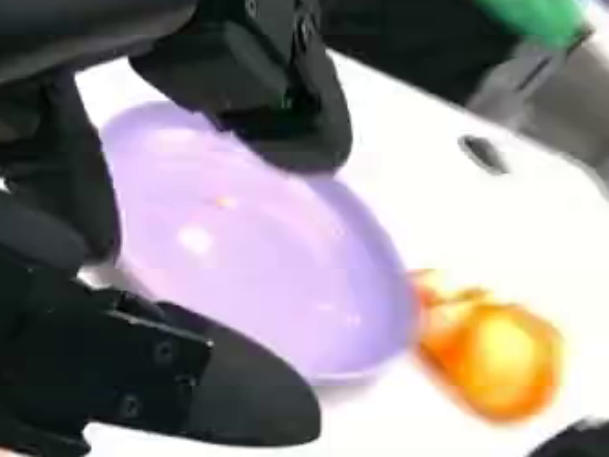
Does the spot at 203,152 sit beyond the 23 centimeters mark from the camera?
Yes
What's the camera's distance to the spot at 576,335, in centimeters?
55.8 centimeters or so.
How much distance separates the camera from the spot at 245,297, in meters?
Maybe 0.374 meters.
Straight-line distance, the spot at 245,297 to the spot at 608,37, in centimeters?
Close to 105.1 centimeters.
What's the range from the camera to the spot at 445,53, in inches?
Approximately 40.4 inches.
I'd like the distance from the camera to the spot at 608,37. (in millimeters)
Its depth is about 1221 millimeters.
